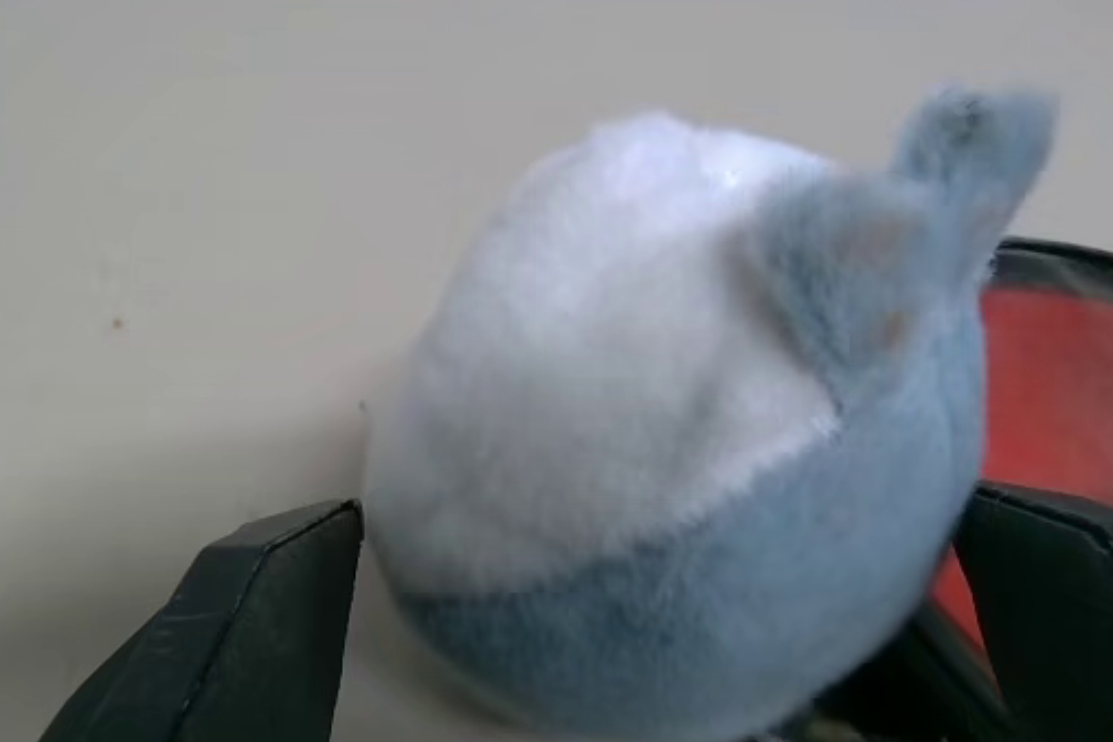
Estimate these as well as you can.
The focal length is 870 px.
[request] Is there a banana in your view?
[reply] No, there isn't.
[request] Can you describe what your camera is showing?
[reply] A fuzzy blue-grey and white plush toy sits between two black gripper fingers, with a pale surface behind it and something red with a black edge on the right.
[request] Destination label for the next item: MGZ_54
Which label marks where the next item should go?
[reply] The next item should go to MGZ_54.
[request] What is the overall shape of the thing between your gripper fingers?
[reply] Round, like a ball
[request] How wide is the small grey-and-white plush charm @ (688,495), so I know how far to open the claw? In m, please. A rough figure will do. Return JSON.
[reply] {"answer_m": 0.06}
